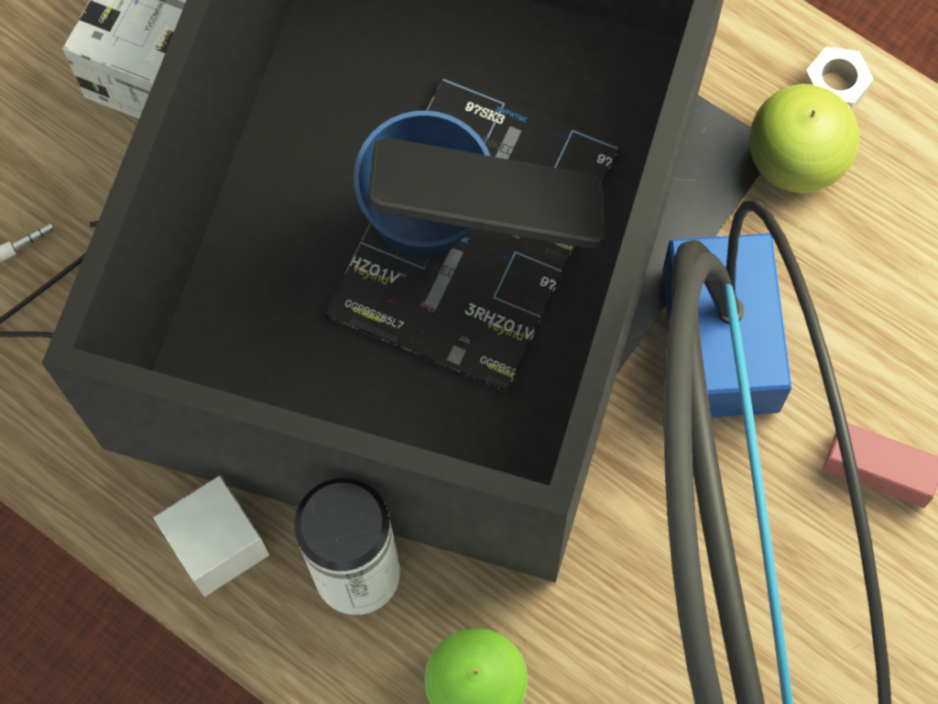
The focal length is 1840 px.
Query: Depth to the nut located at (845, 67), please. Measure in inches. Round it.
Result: The nut located at (845, 67) sits about 49 inches away.
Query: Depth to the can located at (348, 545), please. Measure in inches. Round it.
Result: The can located at (348, 545) sits about 40 inches away.
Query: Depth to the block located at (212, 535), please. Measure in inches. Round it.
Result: The block located at (212, 535) sits about 43 inches away.
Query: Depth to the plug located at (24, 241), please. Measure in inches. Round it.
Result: The plug located at (24, 241) sits about 48 inches away.
